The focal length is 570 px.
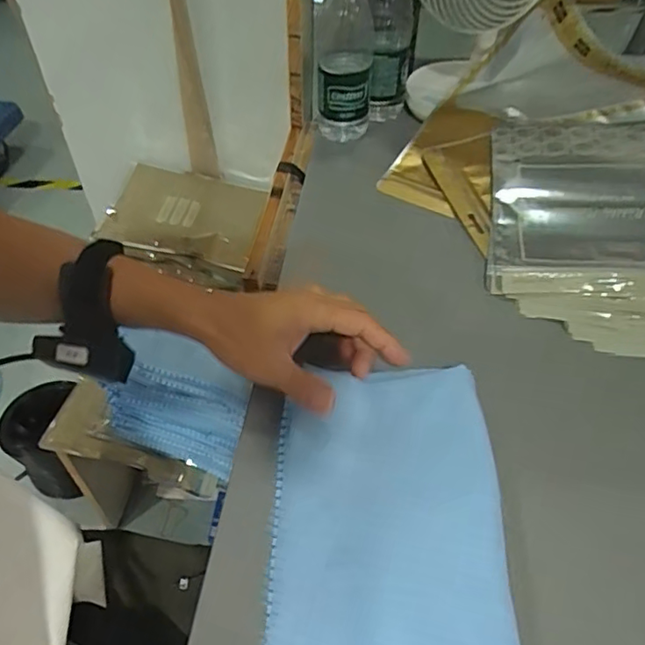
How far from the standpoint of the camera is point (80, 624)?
1.241 feet

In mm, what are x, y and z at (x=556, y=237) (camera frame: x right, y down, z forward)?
(212, -75, 540)

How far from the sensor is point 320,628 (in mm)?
311

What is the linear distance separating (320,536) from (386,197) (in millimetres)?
382

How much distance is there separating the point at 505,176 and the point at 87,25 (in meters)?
0.50

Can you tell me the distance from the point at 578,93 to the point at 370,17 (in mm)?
255

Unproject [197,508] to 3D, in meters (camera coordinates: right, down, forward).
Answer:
(-0.249, 0.373, 1.096)

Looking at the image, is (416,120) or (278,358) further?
(416,120)

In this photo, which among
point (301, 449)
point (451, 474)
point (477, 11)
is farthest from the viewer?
point (477, 11)

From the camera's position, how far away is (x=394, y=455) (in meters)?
0.38

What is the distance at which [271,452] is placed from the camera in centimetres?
41.2

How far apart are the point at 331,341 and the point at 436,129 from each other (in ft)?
1.01

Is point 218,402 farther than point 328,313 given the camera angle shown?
Yes

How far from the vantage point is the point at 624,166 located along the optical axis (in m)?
0.60

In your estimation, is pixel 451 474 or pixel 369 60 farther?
pixel 369 60

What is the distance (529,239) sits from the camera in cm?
54.5

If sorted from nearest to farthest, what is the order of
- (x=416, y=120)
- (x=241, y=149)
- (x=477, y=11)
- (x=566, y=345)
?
(x=566, y=345)
(x=477, y=11)
(x=416, y=120)
(x=241, y=149)

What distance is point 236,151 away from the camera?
0.79m

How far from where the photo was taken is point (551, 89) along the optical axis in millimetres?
706

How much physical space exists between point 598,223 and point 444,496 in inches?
12.99

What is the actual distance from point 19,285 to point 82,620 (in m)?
0.24

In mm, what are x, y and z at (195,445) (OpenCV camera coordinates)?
(-168, 163, 729)

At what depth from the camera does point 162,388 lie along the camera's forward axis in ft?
2.13
